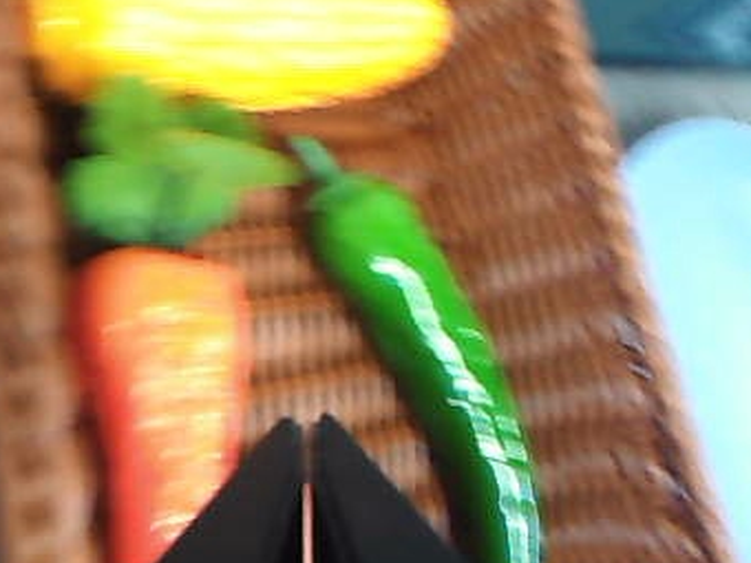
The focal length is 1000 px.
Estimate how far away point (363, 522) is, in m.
0.096
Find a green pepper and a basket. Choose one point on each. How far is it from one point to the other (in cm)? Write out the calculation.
Green pepper: at (372, 243), depth ~ 28.2 cm
Basket: at (500, 140), depth ~ 32.7 cm
Difference in the image plane ~ 5.4 cm
Depth difference = 32.7 - 28.2 = 4.5 cm
Distance = sqrt(difference in the image plane**2 + depth difference**2) = sqrt(5.4**2 + 4.5**2) = 7.0 cm
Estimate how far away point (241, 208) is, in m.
0.296
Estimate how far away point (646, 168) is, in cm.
40.7
